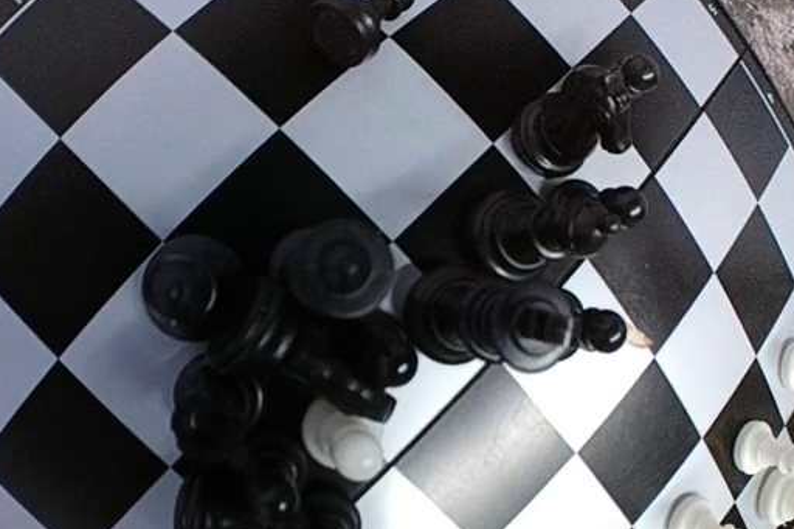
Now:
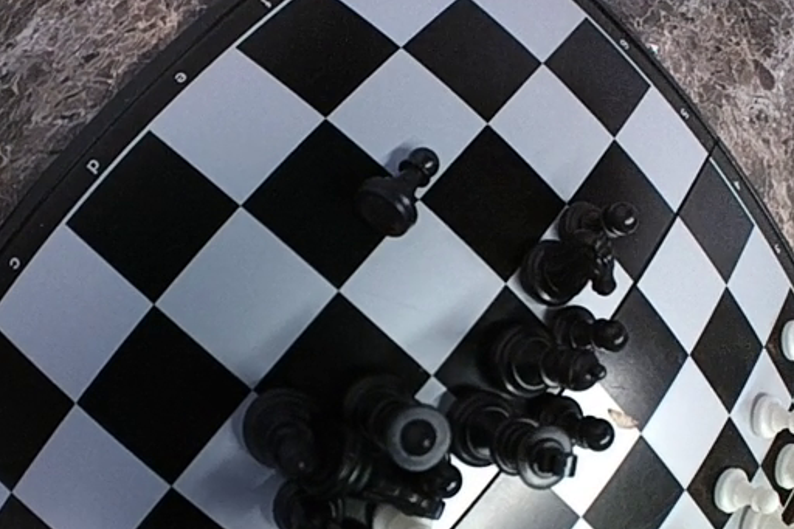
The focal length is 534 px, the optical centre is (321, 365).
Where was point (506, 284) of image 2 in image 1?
[493, 144]
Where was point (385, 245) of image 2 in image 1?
[342, 81]
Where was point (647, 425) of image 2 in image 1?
[662, 348]
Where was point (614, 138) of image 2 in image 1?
[631, 13]
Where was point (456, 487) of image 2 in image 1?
[409, 372]
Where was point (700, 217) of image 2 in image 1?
[729, 120]
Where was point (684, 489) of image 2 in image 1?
[701, 437]
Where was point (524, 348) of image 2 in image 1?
[512, 212]
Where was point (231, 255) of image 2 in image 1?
[155, 83]
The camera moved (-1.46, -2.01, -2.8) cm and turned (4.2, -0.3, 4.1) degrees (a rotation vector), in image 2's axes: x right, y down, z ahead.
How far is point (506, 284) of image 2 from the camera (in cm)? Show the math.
Match in image 1: (493, 144)
Lens distortion: too large to triangulate
Depth by eye ≈ 13.2 cm
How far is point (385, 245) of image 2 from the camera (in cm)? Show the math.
Match in image 1: (342, 81)
Lens distortion: too large to triangulate
Depth by eye ≈ 12.8 cm
